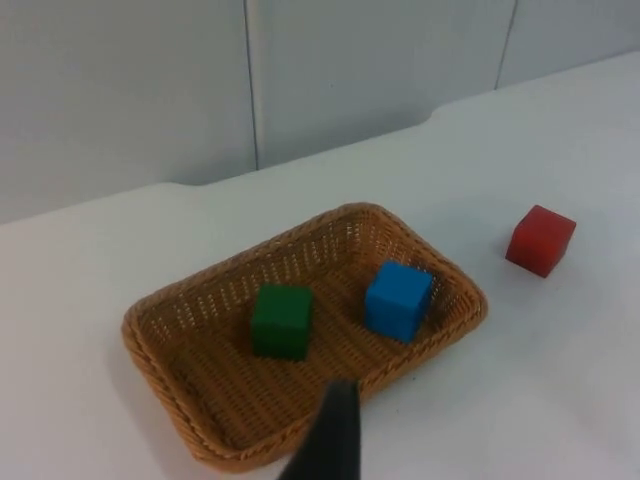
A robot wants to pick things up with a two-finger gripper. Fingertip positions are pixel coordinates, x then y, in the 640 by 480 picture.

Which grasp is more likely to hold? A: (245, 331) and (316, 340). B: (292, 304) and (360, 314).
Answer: A

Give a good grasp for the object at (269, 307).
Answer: [[245, 322], [321, 330]]

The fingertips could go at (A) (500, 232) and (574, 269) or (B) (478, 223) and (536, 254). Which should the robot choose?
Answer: A

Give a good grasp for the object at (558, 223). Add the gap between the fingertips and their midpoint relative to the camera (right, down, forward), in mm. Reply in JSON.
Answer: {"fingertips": [[510, 231], [571, 261]], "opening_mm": 72, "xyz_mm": [236, -6, 675]}

